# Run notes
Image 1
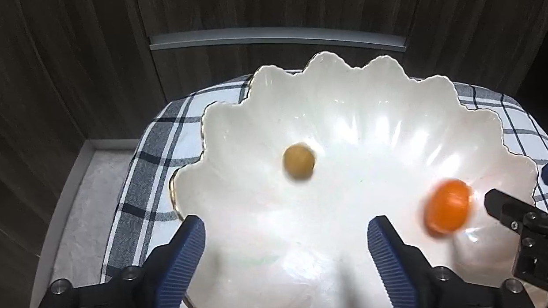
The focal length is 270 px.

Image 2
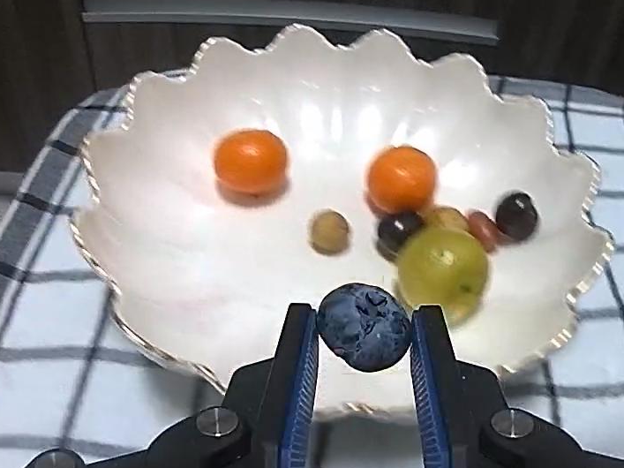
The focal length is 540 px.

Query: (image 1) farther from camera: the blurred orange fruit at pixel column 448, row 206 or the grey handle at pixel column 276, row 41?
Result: the grey handle
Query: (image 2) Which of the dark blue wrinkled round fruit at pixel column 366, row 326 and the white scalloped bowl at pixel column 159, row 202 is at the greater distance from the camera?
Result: the white scalloped bowl
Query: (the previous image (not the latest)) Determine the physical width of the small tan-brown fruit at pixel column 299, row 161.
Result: 2.7 centimeters
